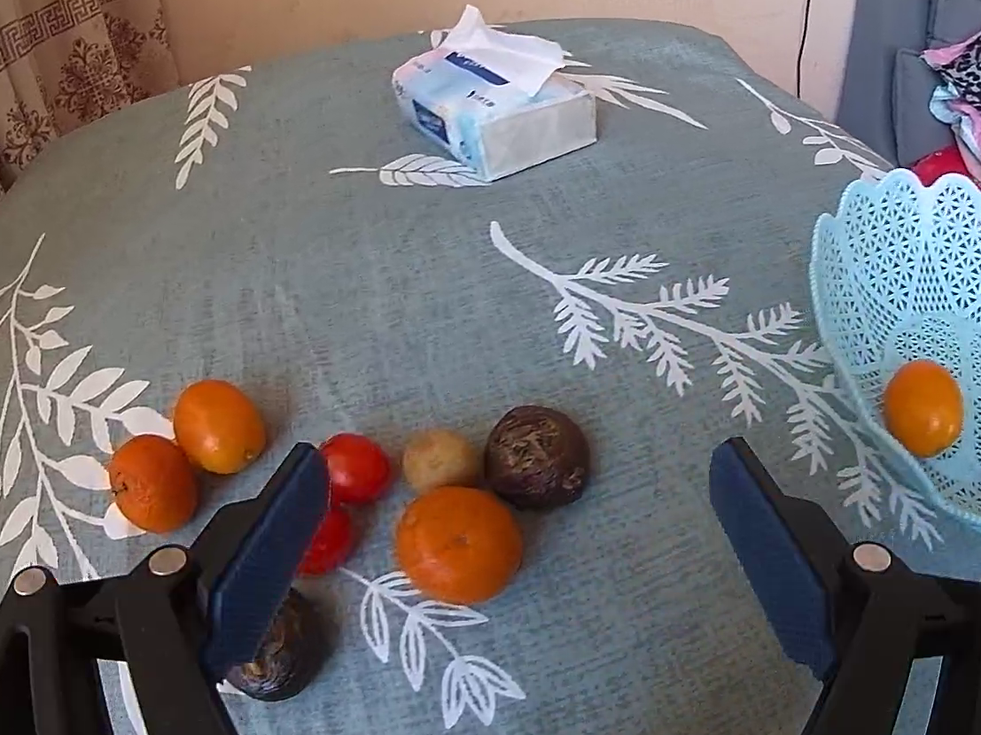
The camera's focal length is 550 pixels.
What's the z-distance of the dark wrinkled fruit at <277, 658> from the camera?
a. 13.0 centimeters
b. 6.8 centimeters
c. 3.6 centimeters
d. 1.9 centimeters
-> a
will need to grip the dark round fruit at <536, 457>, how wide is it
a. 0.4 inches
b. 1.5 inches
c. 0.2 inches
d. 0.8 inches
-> b
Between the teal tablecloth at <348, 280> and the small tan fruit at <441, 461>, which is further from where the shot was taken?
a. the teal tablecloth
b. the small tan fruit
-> a
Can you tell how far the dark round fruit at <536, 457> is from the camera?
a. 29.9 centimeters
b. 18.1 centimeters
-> b
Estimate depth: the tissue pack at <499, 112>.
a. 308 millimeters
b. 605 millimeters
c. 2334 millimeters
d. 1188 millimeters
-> a
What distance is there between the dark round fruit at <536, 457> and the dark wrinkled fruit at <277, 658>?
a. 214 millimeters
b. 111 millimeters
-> b
